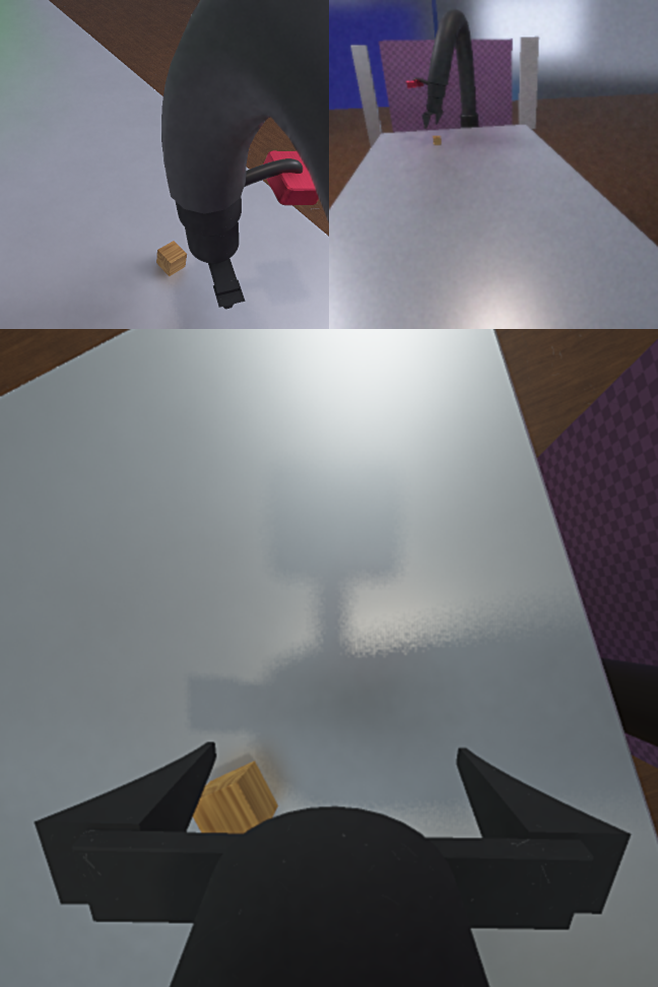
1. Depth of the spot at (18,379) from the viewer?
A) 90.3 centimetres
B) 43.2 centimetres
A
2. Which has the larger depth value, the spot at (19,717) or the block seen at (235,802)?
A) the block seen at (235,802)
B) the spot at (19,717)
B
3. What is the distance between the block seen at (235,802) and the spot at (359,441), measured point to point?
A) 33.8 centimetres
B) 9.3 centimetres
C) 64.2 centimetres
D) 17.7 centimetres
D
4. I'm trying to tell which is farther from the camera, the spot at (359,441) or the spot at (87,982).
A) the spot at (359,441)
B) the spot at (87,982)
B
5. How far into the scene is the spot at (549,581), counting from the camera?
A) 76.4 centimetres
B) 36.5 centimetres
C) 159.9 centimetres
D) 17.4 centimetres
D
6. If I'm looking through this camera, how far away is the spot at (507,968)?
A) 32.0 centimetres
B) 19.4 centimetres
B
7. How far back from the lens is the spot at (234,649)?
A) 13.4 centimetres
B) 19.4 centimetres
B
